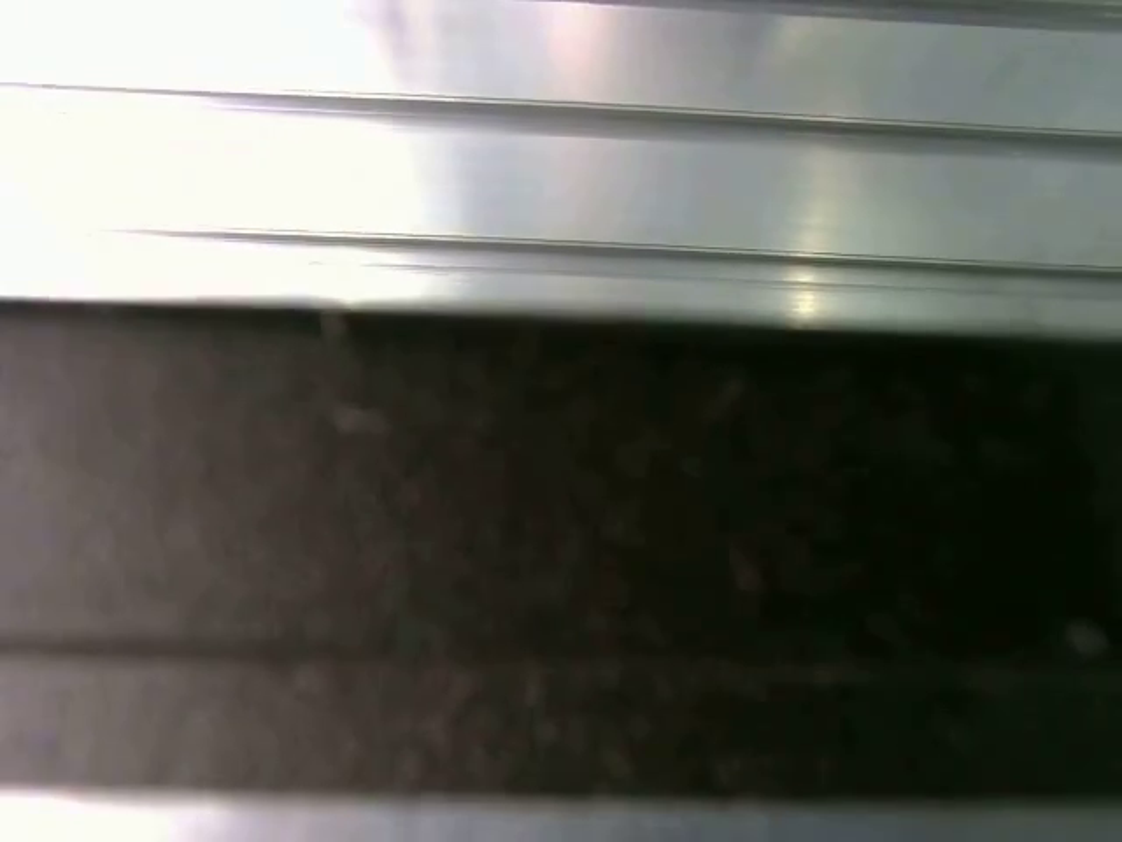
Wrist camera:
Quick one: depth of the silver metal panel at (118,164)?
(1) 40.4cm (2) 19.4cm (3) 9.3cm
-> (2)
